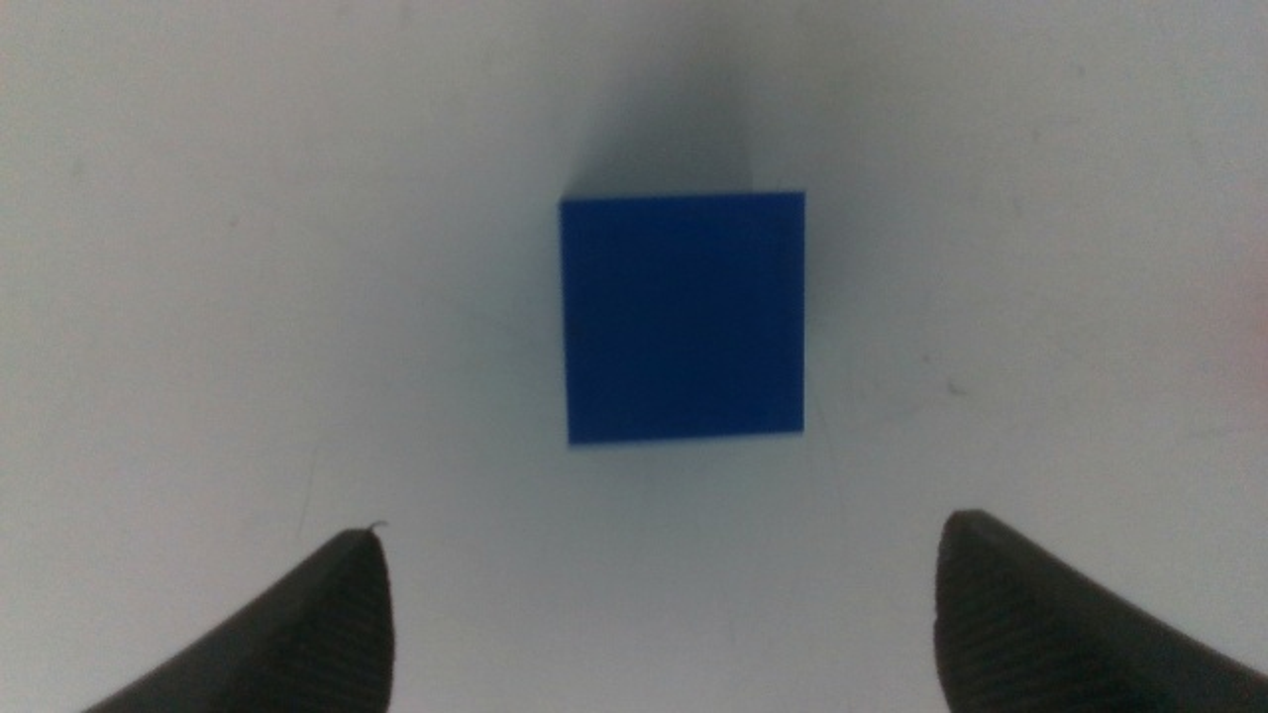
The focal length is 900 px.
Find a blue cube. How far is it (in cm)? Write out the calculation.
Position in the image: (684, 319)
Endpoints: (681, 194), (687, 437)
Span in pixels = √((687 − 681)² + (437 − 194)²) = 243 px
Real span ≈ 5.2 cm
Depth = focal length × real span / span in pixels = 900 × 5.2 / 243 = 19.3 cm
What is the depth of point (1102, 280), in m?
0.24
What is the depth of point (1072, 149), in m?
0.23
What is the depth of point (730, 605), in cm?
25.1
